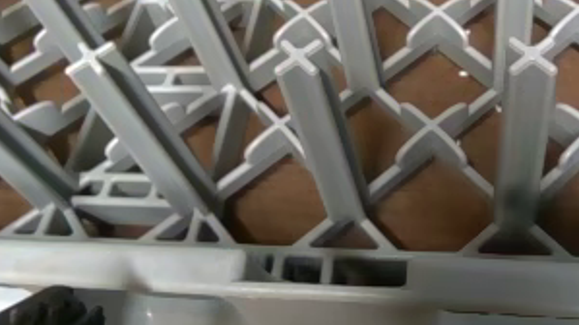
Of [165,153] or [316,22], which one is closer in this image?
[165,153]

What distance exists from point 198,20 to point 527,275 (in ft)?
0.497

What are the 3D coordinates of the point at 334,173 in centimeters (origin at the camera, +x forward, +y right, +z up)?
(17.7, 1.3, -0.3)

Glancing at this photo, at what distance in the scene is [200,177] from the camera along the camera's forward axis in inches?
8.28

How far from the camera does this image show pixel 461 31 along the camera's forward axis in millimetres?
224

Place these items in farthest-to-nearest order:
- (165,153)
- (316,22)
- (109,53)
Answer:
1. (316,22)
2. (165,153)
3. (109,53)

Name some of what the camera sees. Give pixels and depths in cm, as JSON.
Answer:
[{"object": "grey dish rack", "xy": [390, 86], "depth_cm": 24.2}]

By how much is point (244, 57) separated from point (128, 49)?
0.054m

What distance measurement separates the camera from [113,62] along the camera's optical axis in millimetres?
162

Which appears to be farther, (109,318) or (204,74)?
(204,74)

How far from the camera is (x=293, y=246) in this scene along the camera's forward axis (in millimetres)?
207

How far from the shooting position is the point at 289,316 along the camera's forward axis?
11.5 cm

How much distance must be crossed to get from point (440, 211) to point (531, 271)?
0.370ft

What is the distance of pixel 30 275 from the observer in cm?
12.3

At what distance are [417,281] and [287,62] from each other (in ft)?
0.204

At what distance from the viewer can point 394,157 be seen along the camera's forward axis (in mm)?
226

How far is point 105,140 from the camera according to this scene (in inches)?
9.91

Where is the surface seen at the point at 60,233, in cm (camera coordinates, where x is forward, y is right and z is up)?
(23.4, -7.8, -2.4)
